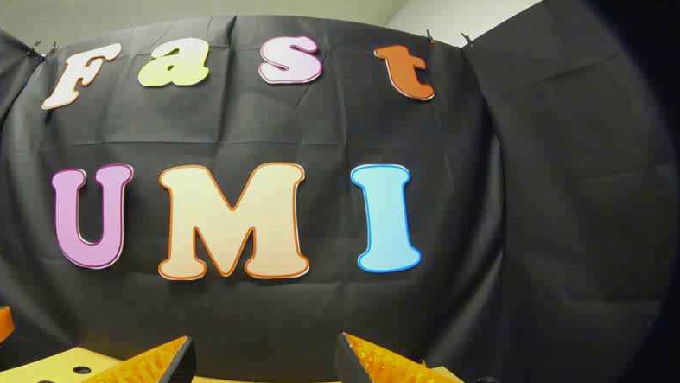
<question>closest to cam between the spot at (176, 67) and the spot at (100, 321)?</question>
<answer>The spot at (100, 321).</answer>
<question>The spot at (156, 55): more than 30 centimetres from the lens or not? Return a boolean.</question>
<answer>True</answer>
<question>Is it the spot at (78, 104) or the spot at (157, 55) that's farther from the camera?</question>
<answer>The spot at (157, 55).</answer>
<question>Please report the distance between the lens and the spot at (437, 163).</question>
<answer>Approximately 79 centimetres.</answer>
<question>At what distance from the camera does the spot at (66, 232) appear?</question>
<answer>Approximately 42 centimetres.</answer>
